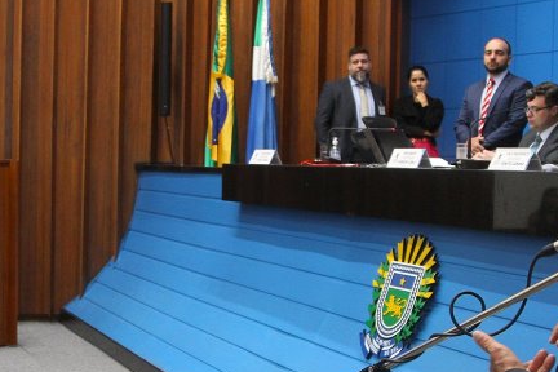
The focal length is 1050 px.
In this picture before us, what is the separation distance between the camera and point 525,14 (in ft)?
27.1

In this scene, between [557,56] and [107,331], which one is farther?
[557,56]

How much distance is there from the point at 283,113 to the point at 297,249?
10.6ft

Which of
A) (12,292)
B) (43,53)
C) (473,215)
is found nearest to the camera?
(473,215)

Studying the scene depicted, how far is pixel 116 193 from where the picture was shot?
7.00m

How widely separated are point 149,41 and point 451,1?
3.08m

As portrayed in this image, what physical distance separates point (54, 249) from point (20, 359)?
165 cm

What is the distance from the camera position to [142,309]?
18.7ft

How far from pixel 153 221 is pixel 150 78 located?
1.14m

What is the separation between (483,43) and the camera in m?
8.64

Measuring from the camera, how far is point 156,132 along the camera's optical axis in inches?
281

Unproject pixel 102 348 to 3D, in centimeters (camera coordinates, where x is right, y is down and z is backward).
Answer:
(-97, 89, -571)

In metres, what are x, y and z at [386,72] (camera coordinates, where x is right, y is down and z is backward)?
(0.74, -0.77, -7.22)

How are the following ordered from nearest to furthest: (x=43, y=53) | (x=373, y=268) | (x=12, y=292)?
(x=373, y=268) → (x=12, y=292) → (x=43, y=53)

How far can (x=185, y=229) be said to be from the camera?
225 inches

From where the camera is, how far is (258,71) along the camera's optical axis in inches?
276

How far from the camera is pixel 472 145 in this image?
4.89 metres

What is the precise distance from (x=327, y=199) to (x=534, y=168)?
92 centimetres

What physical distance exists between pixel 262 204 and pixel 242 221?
360mm

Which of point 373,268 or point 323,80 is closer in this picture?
point 373,268

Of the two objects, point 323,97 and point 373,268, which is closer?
point 373,268

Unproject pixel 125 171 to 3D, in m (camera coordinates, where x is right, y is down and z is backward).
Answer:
(-1.03, -0.10, -7.06)

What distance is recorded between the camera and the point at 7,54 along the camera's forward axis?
6877 millimetres
